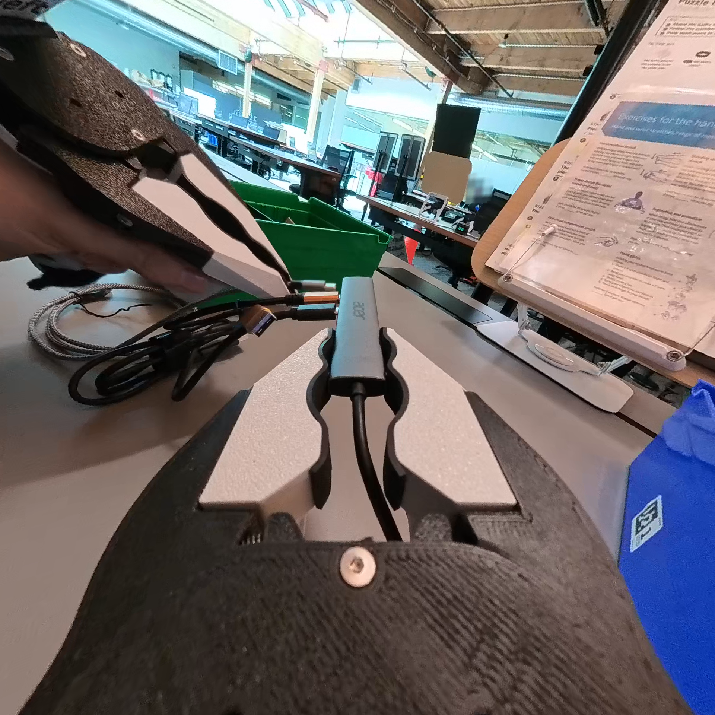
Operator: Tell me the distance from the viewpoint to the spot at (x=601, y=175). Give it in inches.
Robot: ~15.4in.
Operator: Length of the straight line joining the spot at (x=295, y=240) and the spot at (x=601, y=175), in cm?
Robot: ~40.6cm.
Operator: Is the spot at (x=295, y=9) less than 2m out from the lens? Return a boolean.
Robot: False
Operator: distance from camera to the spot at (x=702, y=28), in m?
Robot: ~0.383m.
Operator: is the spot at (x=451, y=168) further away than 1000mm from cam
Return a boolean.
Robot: True
